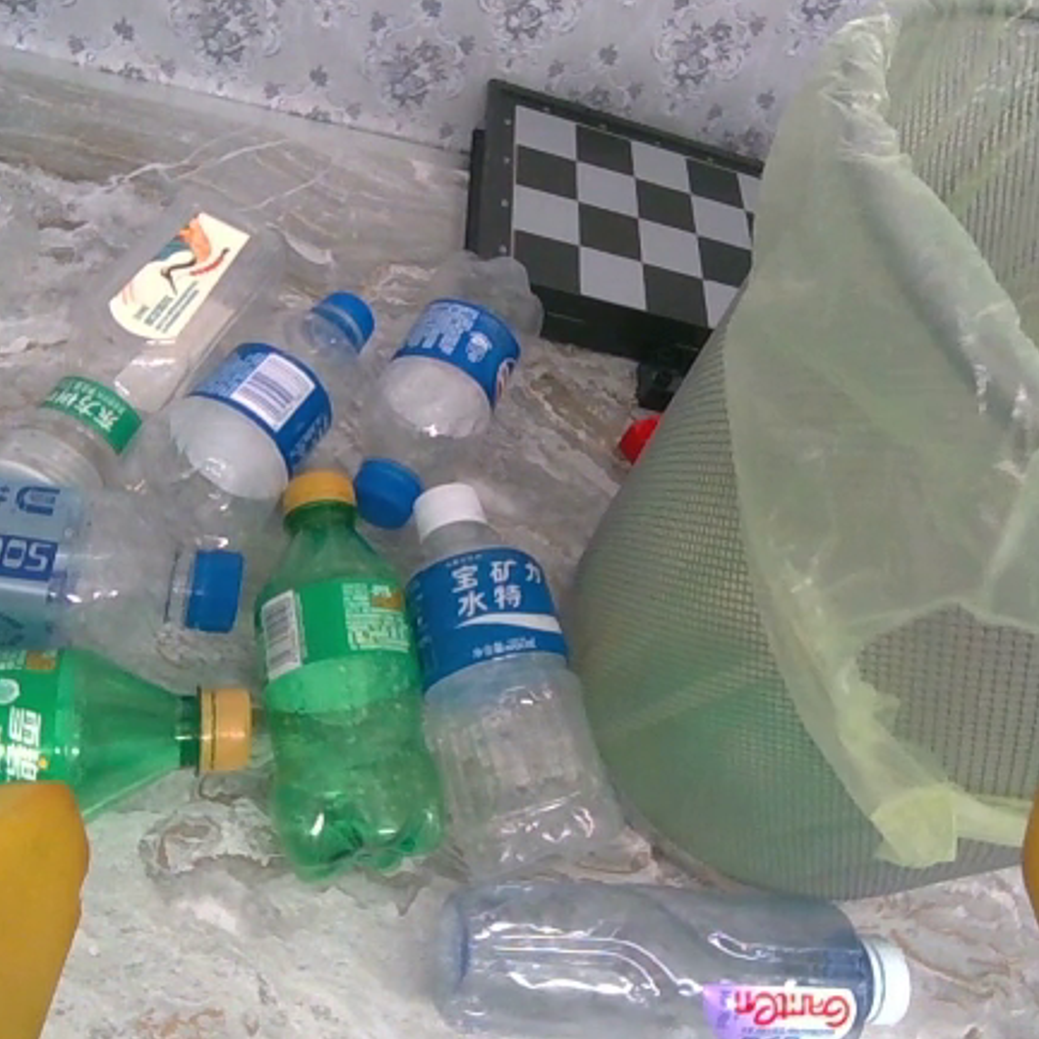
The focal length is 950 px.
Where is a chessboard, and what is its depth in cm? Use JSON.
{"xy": [637, 202], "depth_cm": 58.9}
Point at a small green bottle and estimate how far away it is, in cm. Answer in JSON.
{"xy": [332, 694], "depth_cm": 33.8}
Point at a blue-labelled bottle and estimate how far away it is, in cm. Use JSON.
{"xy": [490, 670], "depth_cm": 36.1}
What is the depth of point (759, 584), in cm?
27.1
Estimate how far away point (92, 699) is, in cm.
31.1
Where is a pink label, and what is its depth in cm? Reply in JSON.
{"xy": [785, 1011], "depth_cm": 33.3}
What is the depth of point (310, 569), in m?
0.36
